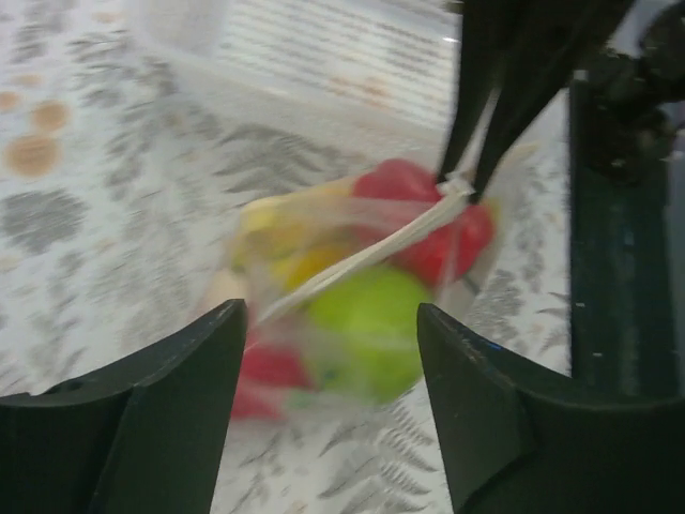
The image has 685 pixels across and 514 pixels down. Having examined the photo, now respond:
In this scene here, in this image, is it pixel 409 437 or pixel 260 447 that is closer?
pixel 260 447

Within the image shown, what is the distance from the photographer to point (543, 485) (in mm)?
64

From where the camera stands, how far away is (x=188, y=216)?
0.367 meters

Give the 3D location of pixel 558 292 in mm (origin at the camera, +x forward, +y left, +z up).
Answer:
(431, -232, -33)

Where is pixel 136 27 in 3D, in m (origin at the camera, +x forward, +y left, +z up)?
(0.412, 0.196, 0.232)

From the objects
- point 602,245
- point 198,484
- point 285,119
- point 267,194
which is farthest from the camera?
point 602,245

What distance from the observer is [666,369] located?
1.420ft

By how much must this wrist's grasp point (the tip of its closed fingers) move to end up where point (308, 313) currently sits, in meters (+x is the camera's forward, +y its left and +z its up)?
(0.067, 0.012, -0.009)

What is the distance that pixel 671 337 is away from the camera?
44.7cm

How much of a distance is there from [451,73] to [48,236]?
44.2 cm

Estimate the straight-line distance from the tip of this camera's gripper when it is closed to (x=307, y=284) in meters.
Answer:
0.056

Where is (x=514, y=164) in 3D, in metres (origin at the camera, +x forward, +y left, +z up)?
(0.469, -0.202, 0.108)

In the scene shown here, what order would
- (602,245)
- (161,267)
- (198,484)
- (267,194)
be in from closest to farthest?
(198,484) < (161,267) < (267,194) < (602,245)

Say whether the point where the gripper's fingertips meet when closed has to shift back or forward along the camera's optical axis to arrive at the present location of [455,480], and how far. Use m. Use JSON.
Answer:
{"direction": "back", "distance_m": 0.045}

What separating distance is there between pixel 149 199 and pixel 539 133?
43.5 centimetres

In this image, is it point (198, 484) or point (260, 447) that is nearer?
point (198, 484)

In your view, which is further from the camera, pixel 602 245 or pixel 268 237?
pixel 602 245

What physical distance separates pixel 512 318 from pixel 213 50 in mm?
401

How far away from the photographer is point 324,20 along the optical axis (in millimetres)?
465

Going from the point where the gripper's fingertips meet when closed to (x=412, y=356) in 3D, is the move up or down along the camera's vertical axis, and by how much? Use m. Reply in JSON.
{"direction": "down", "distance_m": 0.030}

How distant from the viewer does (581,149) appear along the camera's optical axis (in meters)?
0.497

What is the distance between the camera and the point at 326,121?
42.7 cm

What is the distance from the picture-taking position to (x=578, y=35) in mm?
157

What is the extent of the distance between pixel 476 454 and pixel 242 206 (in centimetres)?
32.7

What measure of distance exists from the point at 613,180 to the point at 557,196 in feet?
0.290

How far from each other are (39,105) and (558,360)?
0.536 m

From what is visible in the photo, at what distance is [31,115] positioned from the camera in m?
0.362
